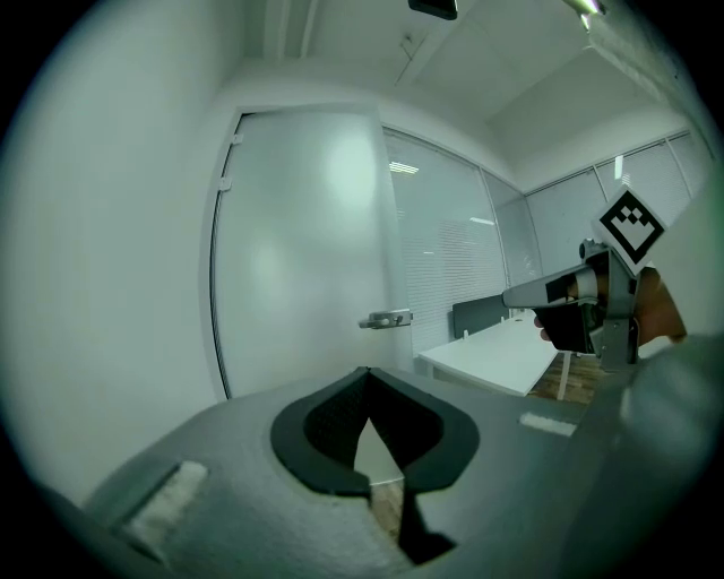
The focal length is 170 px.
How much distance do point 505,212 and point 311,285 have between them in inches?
79.16

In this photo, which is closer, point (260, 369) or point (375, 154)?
point (260, 369)

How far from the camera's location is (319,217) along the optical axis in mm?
806

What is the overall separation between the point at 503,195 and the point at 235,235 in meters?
2.445

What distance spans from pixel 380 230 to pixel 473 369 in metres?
0.818

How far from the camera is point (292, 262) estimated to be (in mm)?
747

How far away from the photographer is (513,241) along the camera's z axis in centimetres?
138.8

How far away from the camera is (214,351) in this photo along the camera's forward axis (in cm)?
57.1

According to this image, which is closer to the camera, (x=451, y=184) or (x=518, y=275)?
(x=451, y=184)

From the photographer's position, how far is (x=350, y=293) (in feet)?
2.717

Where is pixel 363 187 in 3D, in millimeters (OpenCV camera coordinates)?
(6, -573, 903)

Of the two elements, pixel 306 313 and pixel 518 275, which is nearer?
pixel 306 313

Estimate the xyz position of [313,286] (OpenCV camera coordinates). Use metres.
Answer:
(-0.226, 0.001, 0.772)

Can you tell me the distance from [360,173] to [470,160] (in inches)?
50.34

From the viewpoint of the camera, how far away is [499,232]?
131.0 cm

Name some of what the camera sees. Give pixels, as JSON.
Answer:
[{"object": "handle", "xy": [387, 322]}]

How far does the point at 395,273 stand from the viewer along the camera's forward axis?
908mm

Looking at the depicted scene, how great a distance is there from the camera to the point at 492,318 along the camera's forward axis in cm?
112.0
